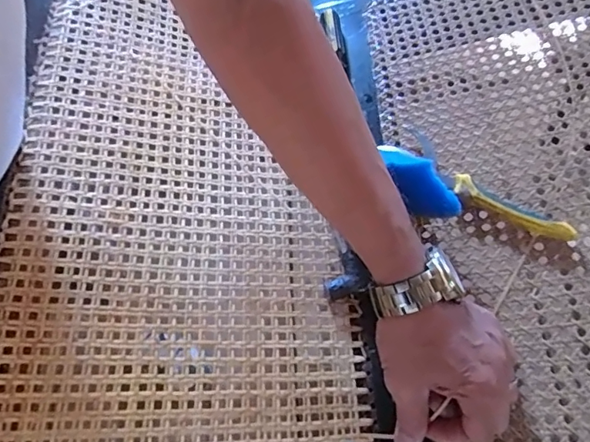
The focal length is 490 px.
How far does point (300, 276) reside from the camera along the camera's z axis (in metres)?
0.442

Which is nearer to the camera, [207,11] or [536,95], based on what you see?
[207,11]

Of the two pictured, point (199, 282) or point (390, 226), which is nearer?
point (390, 226)

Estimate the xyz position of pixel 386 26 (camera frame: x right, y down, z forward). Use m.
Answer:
(0.107, -0.228, 0.573)

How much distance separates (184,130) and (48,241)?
16.5 cm

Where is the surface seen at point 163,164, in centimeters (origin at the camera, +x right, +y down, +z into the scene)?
(-12.4, -5.3, 45.9)

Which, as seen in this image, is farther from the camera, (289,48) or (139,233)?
(139,233)

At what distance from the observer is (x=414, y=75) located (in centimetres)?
53.2

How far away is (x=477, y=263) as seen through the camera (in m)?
0.433

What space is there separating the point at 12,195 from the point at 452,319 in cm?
36.3

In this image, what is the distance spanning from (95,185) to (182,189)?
0.075 m

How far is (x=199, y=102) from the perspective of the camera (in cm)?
50.4

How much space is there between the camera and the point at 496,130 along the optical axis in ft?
1.575

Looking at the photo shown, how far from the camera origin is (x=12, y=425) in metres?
0.335

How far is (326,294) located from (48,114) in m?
0.300

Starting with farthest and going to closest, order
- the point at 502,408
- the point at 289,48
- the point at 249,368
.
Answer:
the point at 249,368, the point at 502,408, the point at 289,48

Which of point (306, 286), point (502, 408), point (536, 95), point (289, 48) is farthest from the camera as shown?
point (536, 95)

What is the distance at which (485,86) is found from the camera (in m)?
0.505

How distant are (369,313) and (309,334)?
0.195 ft

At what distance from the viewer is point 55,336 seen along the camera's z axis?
367mm

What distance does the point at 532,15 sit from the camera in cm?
52.7

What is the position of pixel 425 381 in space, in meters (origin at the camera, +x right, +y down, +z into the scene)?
(0.093, 0.114, 0.349)

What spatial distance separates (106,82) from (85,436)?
12.58 inches
